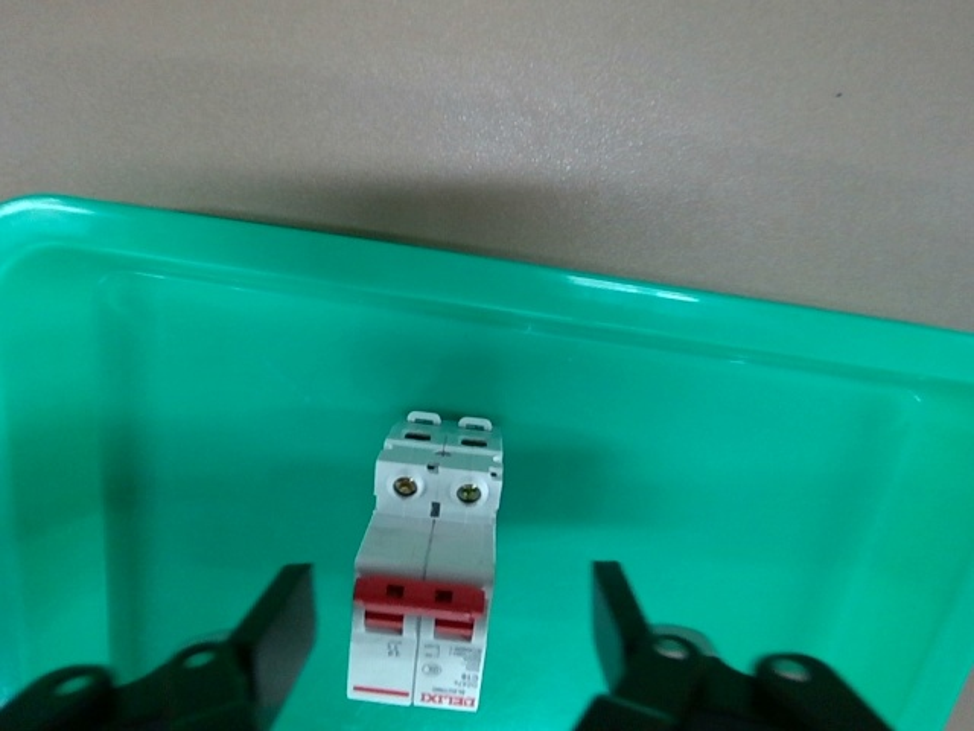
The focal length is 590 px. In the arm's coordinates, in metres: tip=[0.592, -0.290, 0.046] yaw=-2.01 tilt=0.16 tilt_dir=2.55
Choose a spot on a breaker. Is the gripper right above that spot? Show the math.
Breaker: at (429, 587)
Spot straight below the gripper: (451, 582)
Error right in the picture: about -0.004 m
Error up in the picture: about 0.010 m
Picture right, in the arm's axes = (cos(yaw), sin(yaw)) = (cos(-2.01), sin(-2.01)) = (-0.425, -0.905)
Picture up, in the arm's axes = (-sin(yaw), cos(yaw)) = (0.905, -0.425)
Move = error right * picture right + error up * picture up = -0.004 * (-0.425, -0.905) + 0.010 * (0.905, -0.425) = (0.011, -0.001) m
Goal = tip + move = (0.592, -0.290) + (0.011, -0.001) = (0.603, -0.291) m
Length of the move = sqrt(0.011^2 + (-0.001)^2) = 0.011 m
Lined up (within 0.02 m)? 0.011 < 0.02, so yes
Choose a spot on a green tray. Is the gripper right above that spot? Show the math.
Green tray: at (731, 328)
Spot straight below the gripper: (451, 582)
Error right in the picture: about 0.080 m
Error up in the picture: about 0.066 m
Picture right, in the arm's axes = (cos(yaw), sin(yaw)) = (cos(-2.01), sin(-2.01)) = (-0.425, -0.905)
Picture up, in the arm's axes = (-sin(yaw), cos(yaw)) = (0.905, -0.425)
Move = error right * picture right + error up * picture up = 0.080 * (-0.425, -0.905) + 0.066 * (0.905, -0.425) = (0.026, -0.100) m
Goal = tip + move = (0.592, -0.290) + (0.026, -0.100) = (0.618, -0.390) m
Length of the move = sqrt(0.026^2 + (-0.100)^2) = 0.103 m
Lined up (within 0.02 m)? 0.103 >= 0.02, so no
